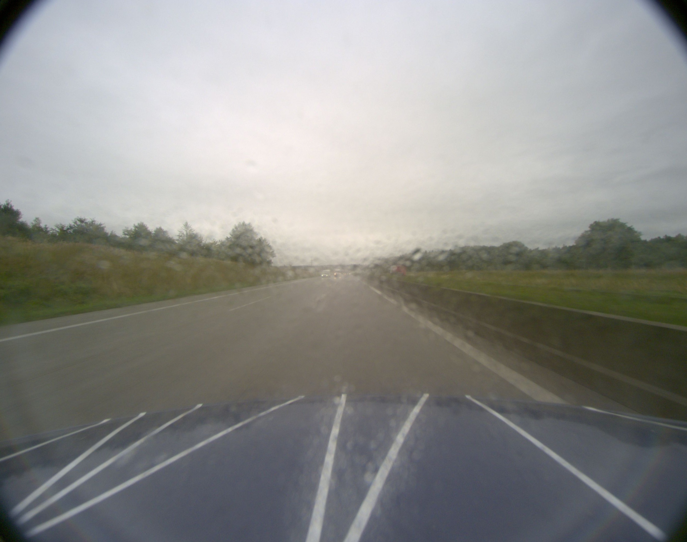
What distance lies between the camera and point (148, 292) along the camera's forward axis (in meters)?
18.7

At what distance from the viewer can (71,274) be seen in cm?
1558

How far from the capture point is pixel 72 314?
10.4 metres

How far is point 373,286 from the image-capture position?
23241 millimetres

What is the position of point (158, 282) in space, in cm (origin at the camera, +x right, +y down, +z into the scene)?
(-1584, 75, 2053)

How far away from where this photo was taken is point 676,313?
4.16 metres

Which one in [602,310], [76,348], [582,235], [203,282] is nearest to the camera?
[602,310]

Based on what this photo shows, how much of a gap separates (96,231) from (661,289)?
64093mm

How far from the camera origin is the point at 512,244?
186 feet

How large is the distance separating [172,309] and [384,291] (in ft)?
43.2

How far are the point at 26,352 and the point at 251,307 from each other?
6.86 m

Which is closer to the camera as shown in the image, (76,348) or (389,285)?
(76,348)

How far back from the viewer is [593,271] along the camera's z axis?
28899mm

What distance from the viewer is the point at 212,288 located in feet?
75.8

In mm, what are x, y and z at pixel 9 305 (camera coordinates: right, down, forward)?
(-15228, 1455, 10941)

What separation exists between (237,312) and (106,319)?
4898mm

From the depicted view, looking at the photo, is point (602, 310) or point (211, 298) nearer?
point (602, 310)

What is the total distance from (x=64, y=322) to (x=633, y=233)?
2297 inches

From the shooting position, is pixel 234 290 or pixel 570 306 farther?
pixel 234 290

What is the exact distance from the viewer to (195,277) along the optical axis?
26492 millimetres

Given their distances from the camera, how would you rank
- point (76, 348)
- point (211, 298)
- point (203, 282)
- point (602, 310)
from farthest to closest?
point (203, 282) → point (211, 298) → point (76, 348) → point (602, 310)

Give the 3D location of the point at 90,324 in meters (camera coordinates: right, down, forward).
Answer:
(-9.23, 1.84, 8.74)

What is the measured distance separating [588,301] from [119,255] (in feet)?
108
